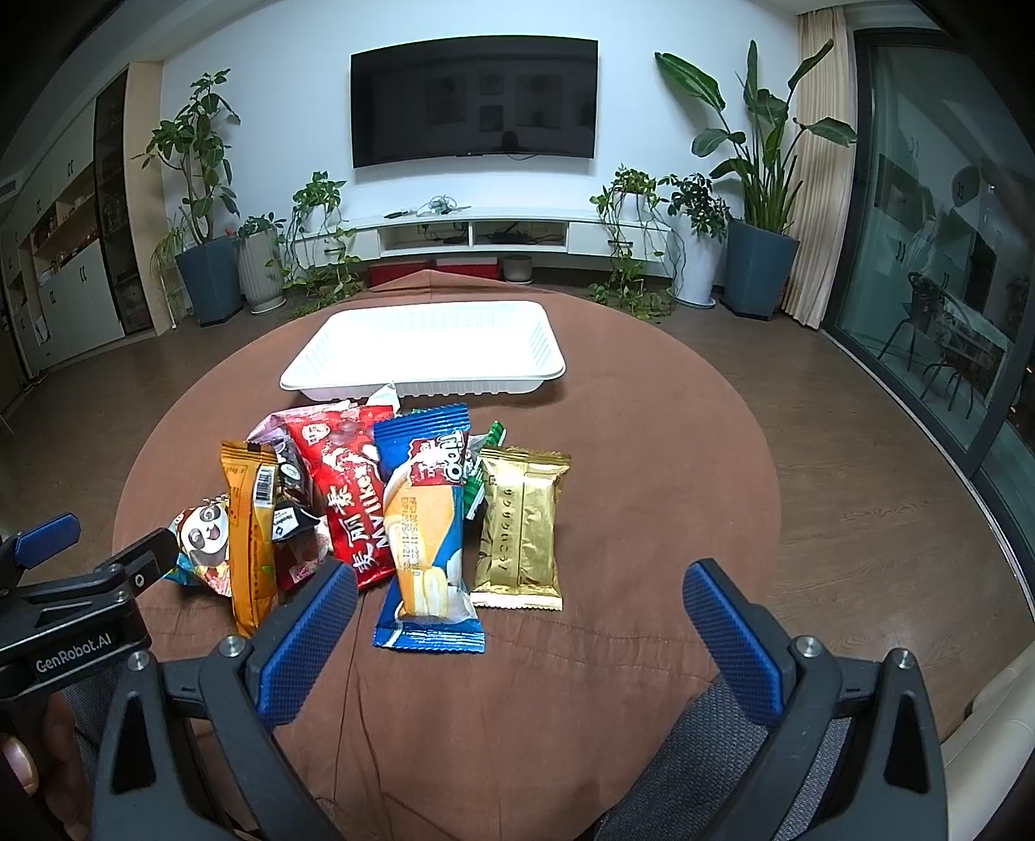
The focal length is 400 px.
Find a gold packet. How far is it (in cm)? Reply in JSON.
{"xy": [515, 573], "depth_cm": 20.9}
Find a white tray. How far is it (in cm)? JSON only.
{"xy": [469, 345], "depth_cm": 45.7}
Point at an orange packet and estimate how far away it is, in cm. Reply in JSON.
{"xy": [250, 465], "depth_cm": 15.1}
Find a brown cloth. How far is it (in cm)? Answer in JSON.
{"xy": [519, 740], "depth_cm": 15.5}
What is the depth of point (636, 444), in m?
0.320
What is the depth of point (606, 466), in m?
0.301
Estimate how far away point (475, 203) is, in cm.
195.8
